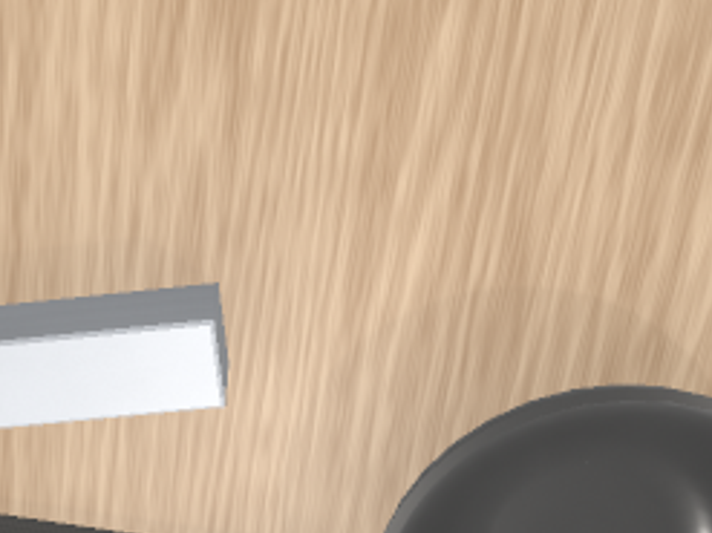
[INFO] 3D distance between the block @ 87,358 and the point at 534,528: 12.6 centimeters
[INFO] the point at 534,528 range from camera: 25.2 centimeters
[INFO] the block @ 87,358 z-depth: 20.1 centimeters
